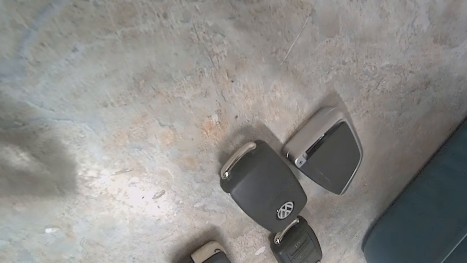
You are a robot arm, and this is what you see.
What width must the gripper clear to close on the car key located at (x=258, y=179), in inches? Just the number.
=> 1.3
I'd like the distance from the camera to the car key located at (x=258, y=179). (Unit: inches) Just the number.
=> 5.6
